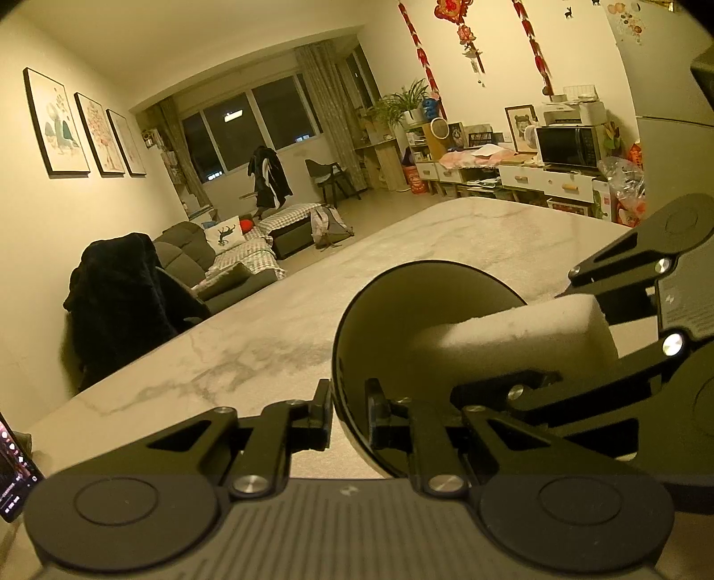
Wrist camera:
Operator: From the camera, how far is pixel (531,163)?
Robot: I'd say 2179 mm.
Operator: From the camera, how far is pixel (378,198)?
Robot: I'd say 4867 mm.
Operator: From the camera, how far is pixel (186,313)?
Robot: I'd say 1084 mm.
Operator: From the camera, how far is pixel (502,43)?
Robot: I'd say 1974 mm.
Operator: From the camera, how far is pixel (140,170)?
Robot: I'd say 2710 mm.
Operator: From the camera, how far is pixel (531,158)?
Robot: I'd say 2255 mm.
